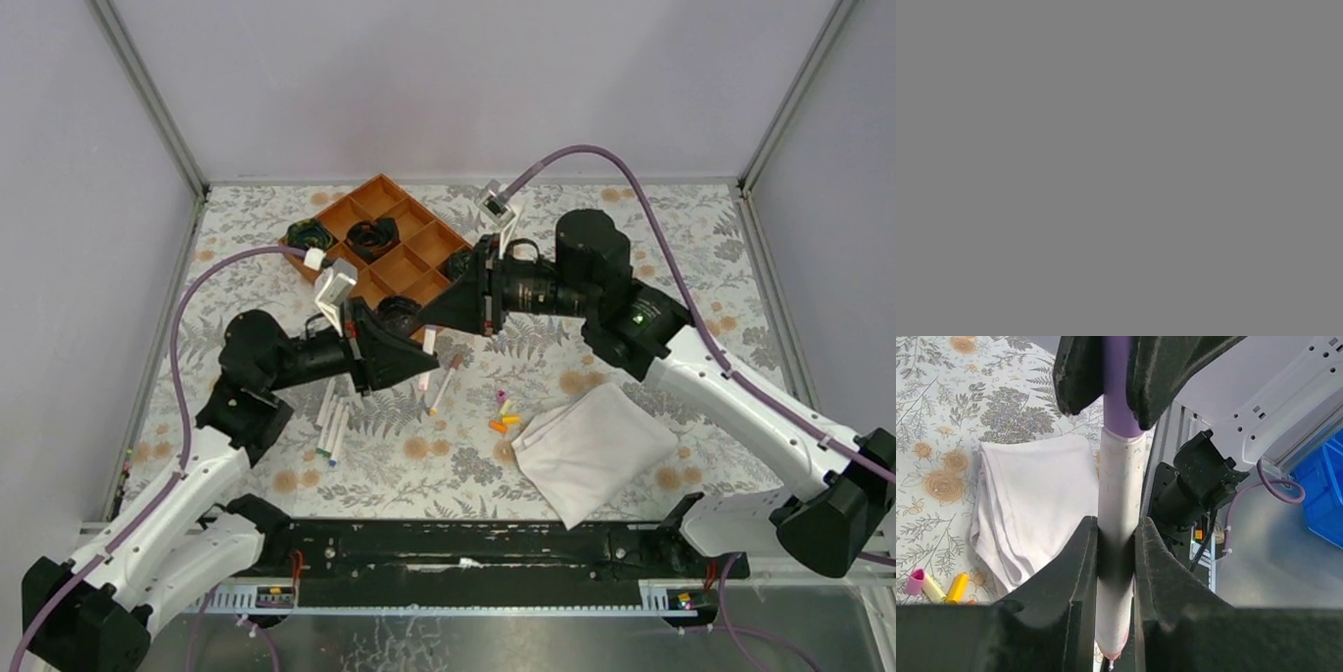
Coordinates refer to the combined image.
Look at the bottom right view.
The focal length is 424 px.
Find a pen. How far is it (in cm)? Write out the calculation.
Pixel: (1118, 475)
Edge pixels: (1099, 483), (1142, 484)
Size in pixels = sqrt((1142 - 1099)**2 + (484 - 483)**2) = 43 px
Actual size ~ 1.2 cm
Distance = focal length * actual size / size in pixels = 424 * 1.2 / 43 = 11.8 cm
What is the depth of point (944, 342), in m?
0.64
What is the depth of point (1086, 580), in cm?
9.0
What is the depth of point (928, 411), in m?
0.54
